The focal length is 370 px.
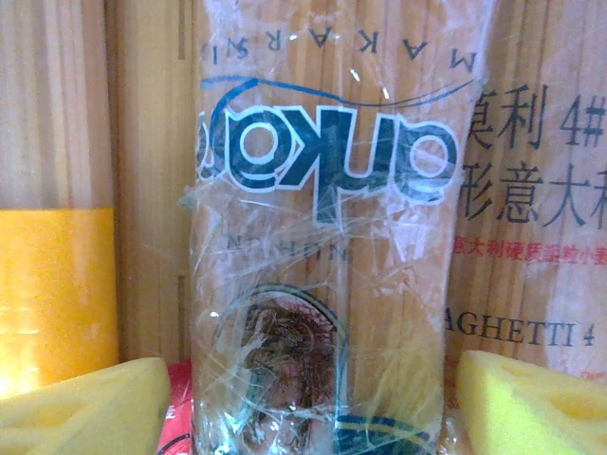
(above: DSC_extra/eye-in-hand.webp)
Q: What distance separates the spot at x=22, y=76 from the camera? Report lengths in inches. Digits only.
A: 3.1
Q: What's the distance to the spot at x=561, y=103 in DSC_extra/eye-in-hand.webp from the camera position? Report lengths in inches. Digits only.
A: 3.4
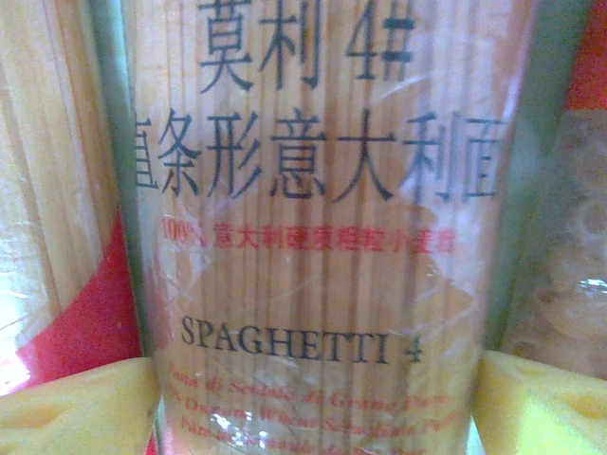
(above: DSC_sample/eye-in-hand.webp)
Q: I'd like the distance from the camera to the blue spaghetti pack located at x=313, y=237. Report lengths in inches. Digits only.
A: 2.4
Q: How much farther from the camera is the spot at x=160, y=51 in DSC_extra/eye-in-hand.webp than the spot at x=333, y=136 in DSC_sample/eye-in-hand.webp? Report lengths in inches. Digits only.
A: 1.5
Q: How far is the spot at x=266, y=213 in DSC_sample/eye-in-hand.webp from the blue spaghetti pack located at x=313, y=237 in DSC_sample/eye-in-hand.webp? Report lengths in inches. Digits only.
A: 0.3
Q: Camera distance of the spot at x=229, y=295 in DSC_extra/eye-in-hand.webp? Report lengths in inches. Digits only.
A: 3.1
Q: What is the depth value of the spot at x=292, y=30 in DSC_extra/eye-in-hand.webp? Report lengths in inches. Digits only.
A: 2.8
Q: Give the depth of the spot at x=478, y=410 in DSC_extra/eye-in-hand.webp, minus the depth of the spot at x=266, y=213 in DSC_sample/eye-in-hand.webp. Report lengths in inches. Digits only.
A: 0.8
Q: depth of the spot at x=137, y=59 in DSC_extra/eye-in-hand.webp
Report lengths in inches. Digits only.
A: 3.8
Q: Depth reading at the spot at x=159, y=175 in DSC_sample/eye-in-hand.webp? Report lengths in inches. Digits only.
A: 2.6
